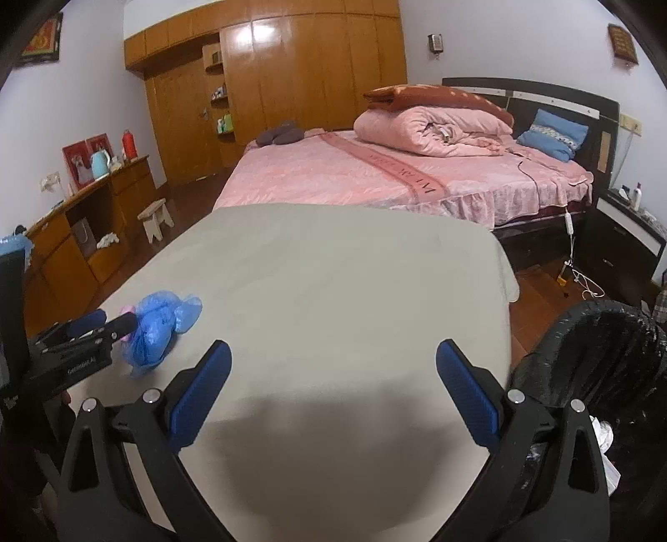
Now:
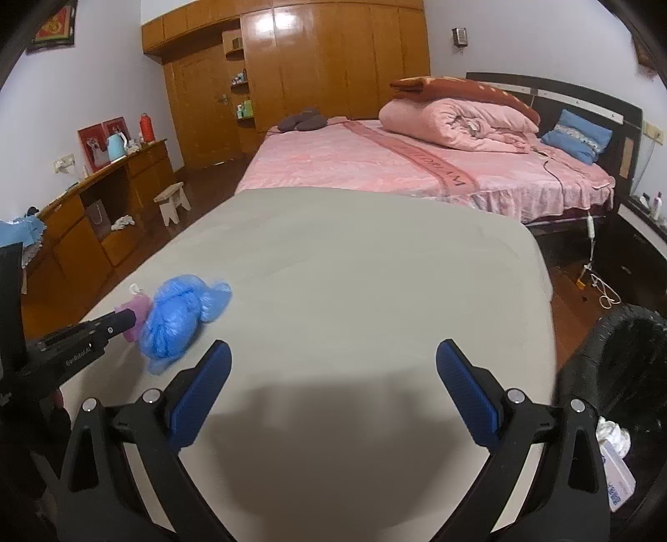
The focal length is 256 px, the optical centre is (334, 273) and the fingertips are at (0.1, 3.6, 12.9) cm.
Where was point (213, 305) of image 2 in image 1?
[185, 317]
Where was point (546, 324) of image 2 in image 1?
[504, 327]
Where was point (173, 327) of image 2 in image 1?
[150, 338]
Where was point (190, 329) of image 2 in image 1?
[165, 339]
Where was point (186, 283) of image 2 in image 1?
[162, 298]
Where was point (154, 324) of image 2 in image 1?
[136, 335]
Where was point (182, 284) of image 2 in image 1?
[158, 299]
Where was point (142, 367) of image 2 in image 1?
[126, 374]
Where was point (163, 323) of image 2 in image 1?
[142, 334]
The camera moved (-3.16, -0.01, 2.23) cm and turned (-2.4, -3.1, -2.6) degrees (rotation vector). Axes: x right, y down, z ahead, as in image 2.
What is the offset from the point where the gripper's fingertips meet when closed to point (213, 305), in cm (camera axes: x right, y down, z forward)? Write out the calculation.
Match in image 1: (185, 317)
Lens distortion: too large to triangulate
Estimated depth ≈ 23.8 cm
Right of the camera ≈ -12.2 cm
Down from the camera ≈ 3.3 cm
Offset = (right, down, depth) − fingertips = (-12.2, 3.3, 23.8) − (0.1, 3.6, 12.9) = (-12.3, -0.3, 10.9) cm
Would the fingertips close on that exact spot? no
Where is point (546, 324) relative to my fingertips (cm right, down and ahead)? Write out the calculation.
Match in image 1: (504, 327)
Lens distortion: too large to triangulate
Estimated depth ≈ 18.5 cm
Right of the camera ≈ 21.1 cm
Down from the camera ≈ 5.1 cm
Offset = (right, down, depth) − fingertips = (21.1, 5.1, 18.5) − (0.1, 3.6, 12.9) = (21.0, 1.5, 5.6) cm
Would the fingertips close on that exact spot? no
